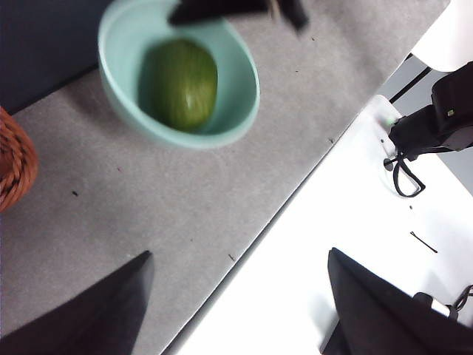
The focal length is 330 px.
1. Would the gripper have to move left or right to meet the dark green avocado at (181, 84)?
left
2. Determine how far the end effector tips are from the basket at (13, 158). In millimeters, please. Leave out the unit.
197
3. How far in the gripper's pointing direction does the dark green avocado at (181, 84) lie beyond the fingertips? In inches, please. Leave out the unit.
6.9
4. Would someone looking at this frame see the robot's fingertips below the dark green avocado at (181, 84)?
yes
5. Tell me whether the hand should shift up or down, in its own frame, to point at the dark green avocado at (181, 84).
up
